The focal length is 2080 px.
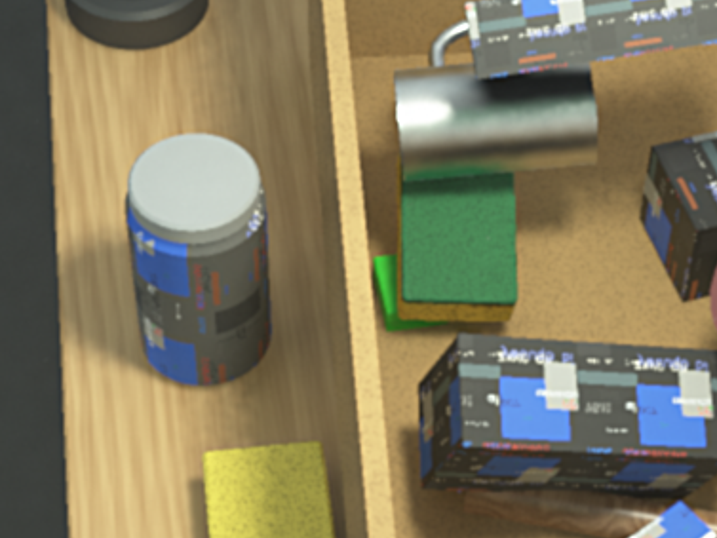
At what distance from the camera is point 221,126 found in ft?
4.536

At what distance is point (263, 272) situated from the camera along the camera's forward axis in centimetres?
119.8

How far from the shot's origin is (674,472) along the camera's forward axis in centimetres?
113.6

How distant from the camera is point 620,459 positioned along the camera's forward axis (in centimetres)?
111.0

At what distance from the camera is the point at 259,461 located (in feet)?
3.839

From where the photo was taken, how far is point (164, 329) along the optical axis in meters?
1.205
